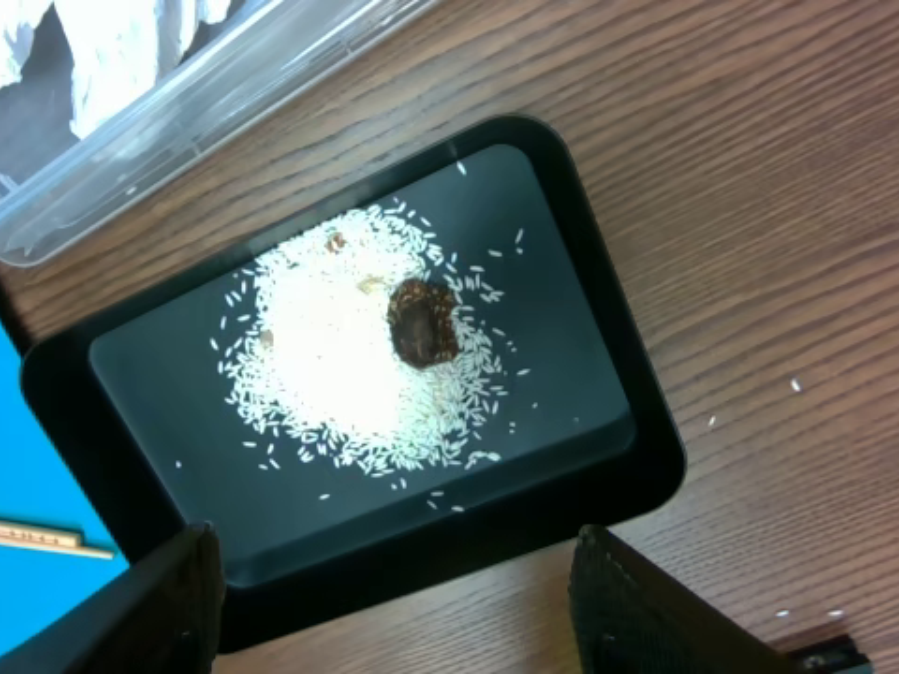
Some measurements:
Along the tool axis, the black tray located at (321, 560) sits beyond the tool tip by 18.7 centimeters.
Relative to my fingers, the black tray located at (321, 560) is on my left.
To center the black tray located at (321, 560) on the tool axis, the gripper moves 4.2 centimeters to the left and 18.8 centimeters down.
